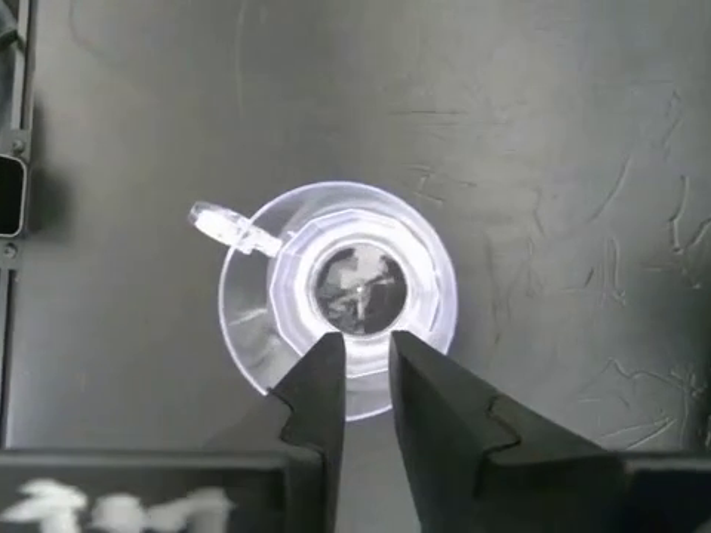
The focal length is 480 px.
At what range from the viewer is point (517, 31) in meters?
0.220

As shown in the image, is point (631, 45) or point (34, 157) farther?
point (34, 157)

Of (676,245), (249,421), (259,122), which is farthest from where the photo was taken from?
(259,122)

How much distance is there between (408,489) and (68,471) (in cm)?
21.5

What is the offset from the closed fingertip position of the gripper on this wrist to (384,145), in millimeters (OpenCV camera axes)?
(11, -76, 118)

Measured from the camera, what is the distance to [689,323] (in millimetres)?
208

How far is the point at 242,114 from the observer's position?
0.238 m

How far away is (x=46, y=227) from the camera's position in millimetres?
253

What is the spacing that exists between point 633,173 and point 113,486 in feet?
0.759

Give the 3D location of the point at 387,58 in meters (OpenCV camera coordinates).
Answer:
(0.015, -0.098, 0.228)

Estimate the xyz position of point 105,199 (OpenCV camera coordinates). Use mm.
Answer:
(-135, -36, 248)

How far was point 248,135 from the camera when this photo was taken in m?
0.237

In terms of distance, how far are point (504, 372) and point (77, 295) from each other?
0.729 feet

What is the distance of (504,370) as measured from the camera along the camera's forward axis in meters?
0.218

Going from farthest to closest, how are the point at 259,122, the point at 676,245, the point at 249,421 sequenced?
1. the point at 259,122
2. the point at 676,245
3. the point at 249,421

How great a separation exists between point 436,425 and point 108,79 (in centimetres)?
26.1

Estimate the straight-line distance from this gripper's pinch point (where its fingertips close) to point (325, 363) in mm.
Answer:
26

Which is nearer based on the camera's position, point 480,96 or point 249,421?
point 249,421

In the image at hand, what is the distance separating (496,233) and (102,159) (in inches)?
8.12

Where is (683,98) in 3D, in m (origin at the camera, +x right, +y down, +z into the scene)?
(0.137, -0.070, 0.210)

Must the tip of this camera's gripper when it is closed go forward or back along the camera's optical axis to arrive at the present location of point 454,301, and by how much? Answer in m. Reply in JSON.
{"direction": "forward", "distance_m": 0.111}

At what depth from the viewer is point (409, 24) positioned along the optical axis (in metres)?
0.227

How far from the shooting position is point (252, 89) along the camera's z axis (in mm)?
237

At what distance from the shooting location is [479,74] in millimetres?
222

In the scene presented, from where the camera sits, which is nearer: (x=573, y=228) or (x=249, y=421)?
(x=249, y=421)

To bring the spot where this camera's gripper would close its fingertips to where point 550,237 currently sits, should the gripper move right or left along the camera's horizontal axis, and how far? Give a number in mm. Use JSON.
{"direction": "right", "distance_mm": 83}

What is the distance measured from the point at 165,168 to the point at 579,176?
0.199 m
